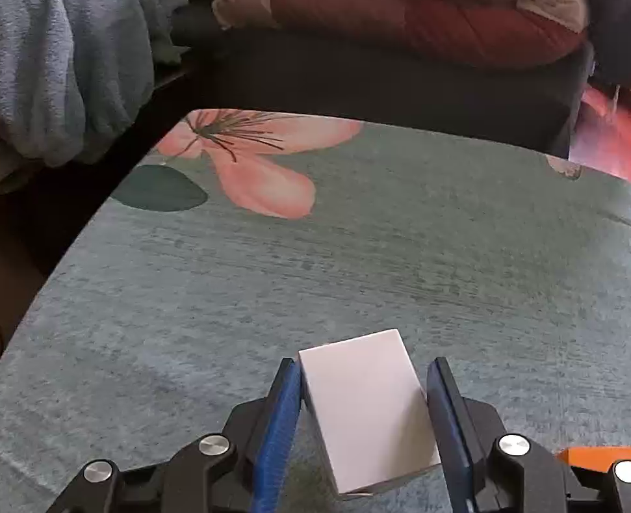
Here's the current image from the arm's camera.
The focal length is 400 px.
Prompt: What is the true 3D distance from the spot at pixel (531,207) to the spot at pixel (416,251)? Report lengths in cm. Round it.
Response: 10 cm.

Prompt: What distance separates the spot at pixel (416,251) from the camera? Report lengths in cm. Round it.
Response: 22 cm.

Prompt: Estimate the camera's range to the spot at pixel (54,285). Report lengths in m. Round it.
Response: 0.20 m.

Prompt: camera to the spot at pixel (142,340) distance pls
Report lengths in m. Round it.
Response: 0.18 m.

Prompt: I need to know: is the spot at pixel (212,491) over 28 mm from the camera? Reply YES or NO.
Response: YES.

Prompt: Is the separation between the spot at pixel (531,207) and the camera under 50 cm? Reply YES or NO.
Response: YES.

